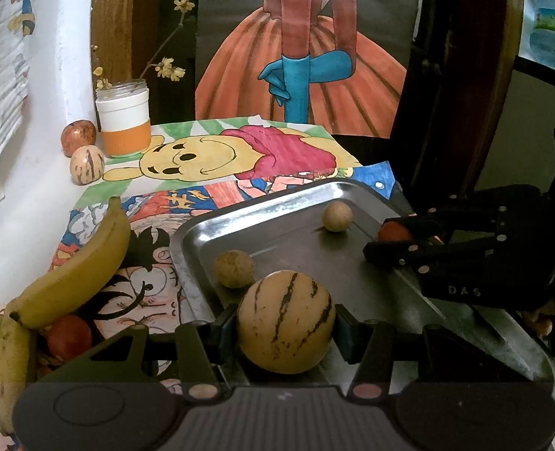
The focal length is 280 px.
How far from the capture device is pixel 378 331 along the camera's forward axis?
91mm

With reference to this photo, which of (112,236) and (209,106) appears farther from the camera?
(209,106)

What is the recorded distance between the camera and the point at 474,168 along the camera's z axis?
0.640 m

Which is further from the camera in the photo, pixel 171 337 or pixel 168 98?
pixel 168 98

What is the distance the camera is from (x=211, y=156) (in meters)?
0.377

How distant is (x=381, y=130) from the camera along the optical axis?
0.821 meters

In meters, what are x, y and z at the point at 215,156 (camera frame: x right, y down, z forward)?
(-0.087, -0.098, 0.378)

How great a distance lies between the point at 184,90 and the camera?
0.626 meters

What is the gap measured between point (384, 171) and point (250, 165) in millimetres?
171

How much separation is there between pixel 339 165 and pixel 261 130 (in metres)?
0.155

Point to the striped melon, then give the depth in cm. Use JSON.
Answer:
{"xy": [286, 326], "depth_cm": 11.5}

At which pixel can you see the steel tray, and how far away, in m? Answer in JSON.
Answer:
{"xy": [245, 222], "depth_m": 0.249}

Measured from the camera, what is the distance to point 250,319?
12.1 centimetres

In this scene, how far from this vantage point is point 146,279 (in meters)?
0.194

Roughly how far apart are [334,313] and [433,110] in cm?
91.4

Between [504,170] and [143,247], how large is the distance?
80.1cm

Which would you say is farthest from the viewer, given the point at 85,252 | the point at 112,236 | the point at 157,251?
the point at 157,251

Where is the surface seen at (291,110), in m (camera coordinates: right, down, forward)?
(0.036, -0.317, 0.722)

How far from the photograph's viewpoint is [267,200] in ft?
0.857
